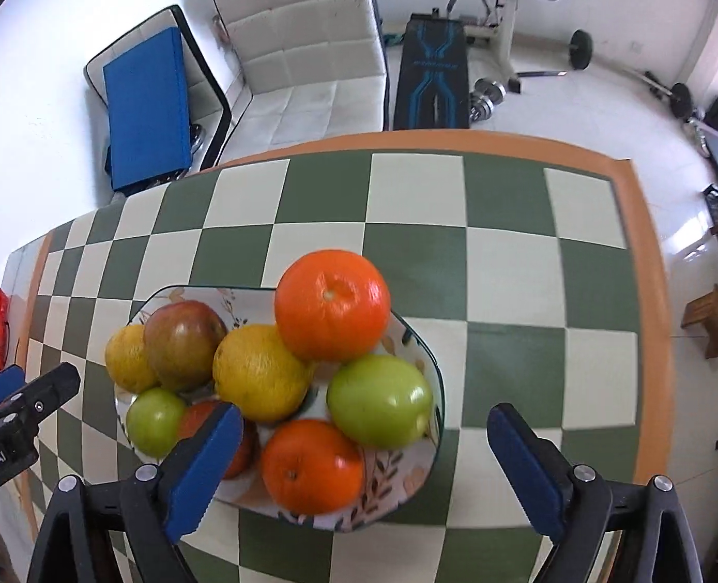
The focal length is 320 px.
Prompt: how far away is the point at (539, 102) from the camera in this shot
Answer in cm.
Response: 117.0

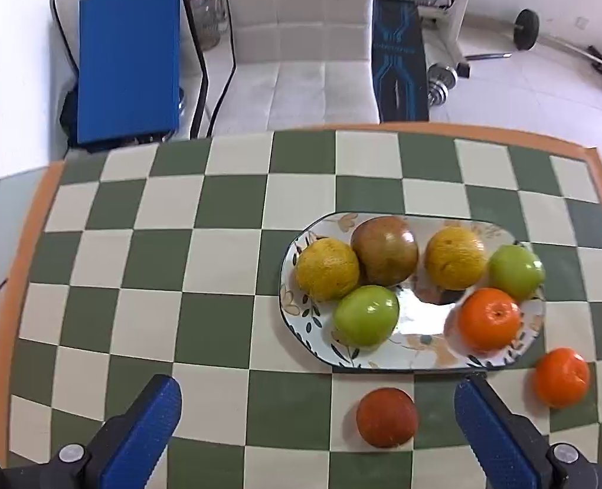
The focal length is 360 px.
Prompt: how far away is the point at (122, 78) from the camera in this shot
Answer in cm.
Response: 78.6

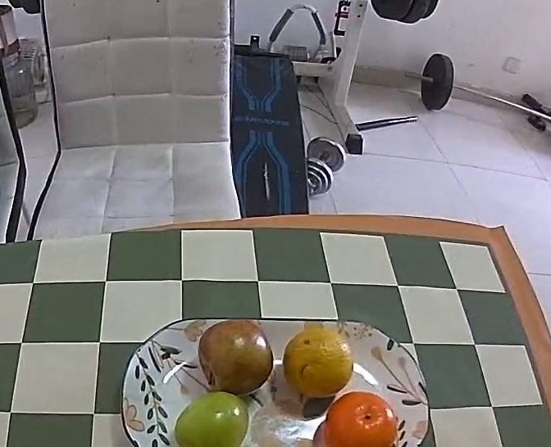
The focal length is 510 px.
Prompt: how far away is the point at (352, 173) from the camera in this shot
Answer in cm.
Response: 191.1

